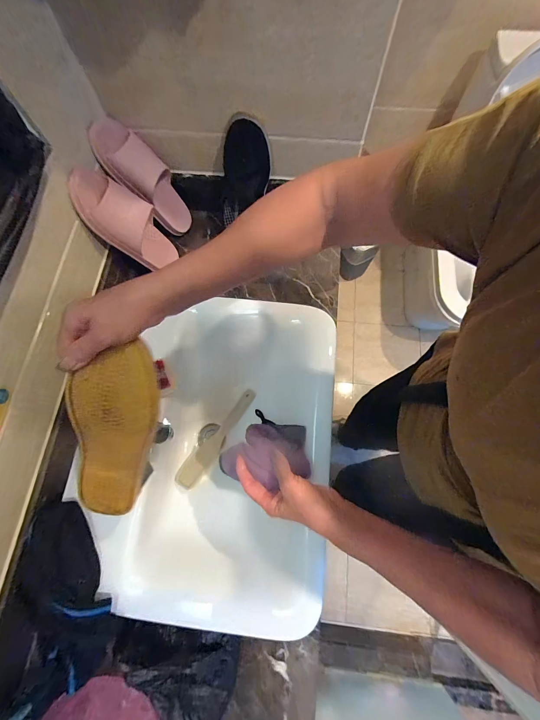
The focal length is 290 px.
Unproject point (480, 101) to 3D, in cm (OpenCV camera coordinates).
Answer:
(54.5, -66.9, 75.9)

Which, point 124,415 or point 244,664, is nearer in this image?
point 124,415

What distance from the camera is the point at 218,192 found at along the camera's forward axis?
0.676 m

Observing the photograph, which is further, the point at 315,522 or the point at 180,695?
the point at 180,695

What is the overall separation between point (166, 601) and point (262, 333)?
1.476ft

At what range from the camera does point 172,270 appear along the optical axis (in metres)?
0.295

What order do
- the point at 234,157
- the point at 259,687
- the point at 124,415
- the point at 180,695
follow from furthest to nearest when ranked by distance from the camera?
the point at 234,157, the point at 259,687, the point at 180,695, the point at 124,415

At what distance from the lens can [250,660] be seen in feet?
1.521

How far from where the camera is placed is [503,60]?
2.274 feet

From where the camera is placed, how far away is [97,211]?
1.647 ft

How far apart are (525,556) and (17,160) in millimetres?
631

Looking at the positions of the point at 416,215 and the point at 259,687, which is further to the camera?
the point at 259,687

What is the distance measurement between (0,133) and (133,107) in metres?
0.269

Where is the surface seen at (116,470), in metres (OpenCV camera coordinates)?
(-0.173, 0.125, 0.331)

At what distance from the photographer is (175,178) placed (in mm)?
646

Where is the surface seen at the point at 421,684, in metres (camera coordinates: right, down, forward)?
(0.423, 0.905, 0.820)

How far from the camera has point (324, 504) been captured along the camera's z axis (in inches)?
13.18

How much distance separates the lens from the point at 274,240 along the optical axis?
313 millimetres

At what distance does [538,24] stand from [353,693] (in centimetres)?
164.9

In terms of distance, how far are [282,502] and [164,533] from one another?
0.898 ft

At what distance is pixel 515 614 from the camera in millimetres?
249

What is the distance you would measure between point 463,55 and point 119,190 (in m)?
0.913

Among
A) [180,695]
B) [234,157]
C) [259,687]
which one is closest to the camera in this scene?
[180,695]
